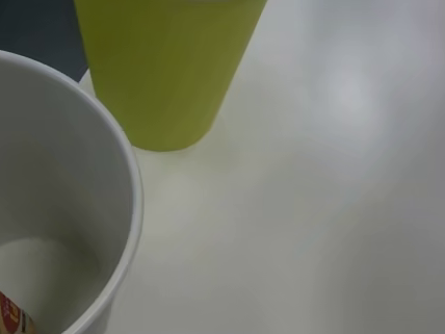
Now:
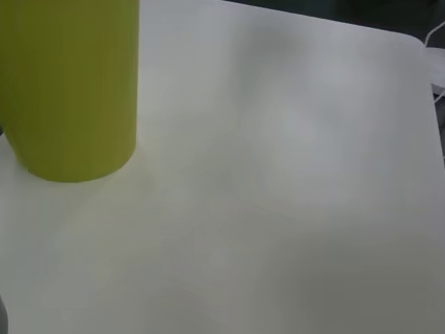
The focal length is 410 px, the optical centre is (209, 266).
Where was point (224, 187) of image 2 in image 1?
[296, 175]
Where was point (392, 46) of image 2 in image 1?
out of view
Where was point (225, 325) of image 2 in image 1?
[292, 317]
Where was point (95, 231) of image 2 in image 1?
[179, 209]
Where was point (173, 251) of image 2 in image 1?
[250, 239]
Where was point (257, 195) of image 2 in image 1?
[326, 187]
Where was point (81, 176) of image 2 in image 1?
[166, 146]
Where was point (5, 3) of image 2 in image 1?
[161, 8]
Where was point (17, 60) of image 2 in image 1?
[148, 52]
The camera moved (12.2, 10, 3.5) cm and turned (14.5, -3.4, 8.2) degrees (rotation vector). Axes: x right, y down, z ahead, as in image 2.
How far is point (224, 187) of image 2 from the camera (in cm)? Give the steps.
In image 1: (296, 175)
Lens distortion: small
Corrected for the turn = (296, 175) rotated by (-14.5, 3.4, -8.2) degrees = (313, 266)
Parallax in x = 313 - 224 = 89 px
Pixels from centre = 313 - 209 = 104 px
Depth = (focal length * move right - pixels from centre * move ahead) / parallax = (410 * 12.2 - 104 * 3.5) / 89 = (5002 - 364) / 89 = 4638 / 89 = 52.1 cm
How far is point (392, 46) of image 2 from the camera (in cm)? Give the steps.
In image 1: out of view, so can't triangulate
Depth by eye: about 79.2 cm
